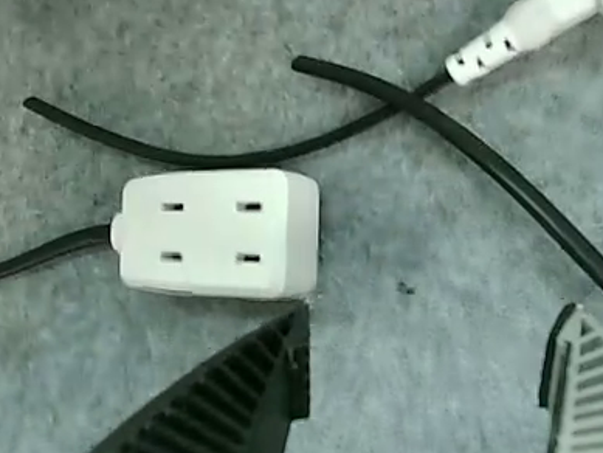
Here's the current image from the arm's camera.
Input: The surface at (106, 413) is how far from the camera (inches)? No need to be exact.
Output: Roughly 8 inches from the viewpoint.
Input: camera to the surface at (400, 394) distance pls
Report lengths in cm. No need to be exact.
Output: Its depth is about 17 centimetres.
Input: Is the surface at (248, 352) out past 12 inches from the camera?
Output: No
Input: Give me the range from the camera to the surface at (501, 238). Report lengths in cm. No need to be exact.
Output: 16 centimetres, roughly.
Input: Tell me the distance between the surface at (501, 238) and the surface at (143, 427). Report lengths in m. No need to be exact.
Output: Around 0.09 metres.
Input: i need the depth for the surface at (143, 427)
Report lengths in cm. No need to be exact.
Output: Estimated at 10 centimetres.
